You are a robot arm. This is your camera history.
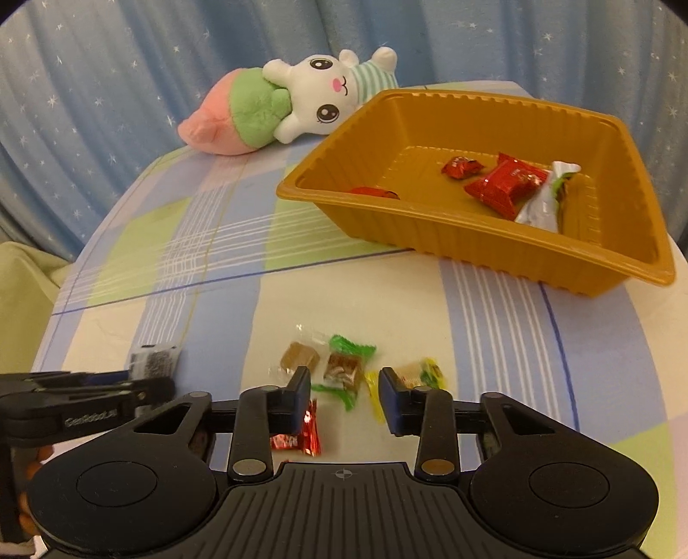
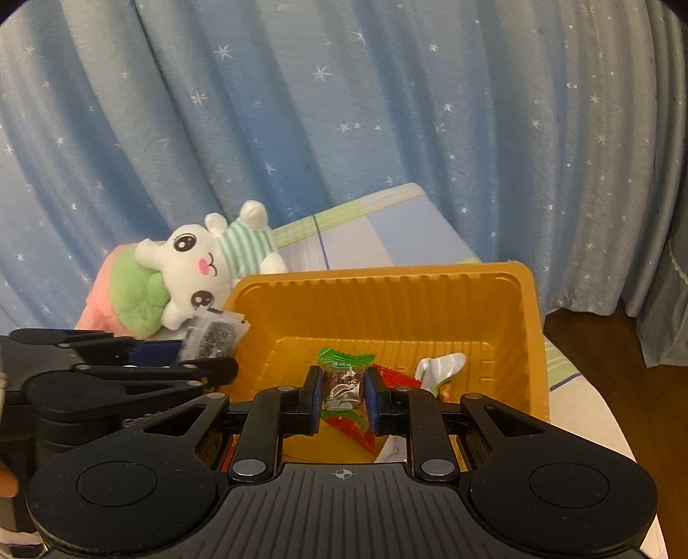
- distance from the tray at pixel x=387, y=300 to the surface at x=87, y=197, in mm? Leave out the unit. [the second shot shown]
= 635
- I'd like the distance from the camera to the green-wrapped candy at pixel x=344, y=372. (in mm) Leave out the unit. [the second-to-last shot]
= 192
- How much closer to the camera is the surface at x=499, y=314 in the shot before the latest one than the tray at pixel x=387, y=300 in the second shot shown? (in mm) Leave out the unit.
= 70
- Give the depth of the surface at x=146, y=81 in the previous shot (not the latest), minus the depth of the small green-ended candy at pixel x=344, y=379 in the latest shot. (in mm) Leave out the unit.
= 364
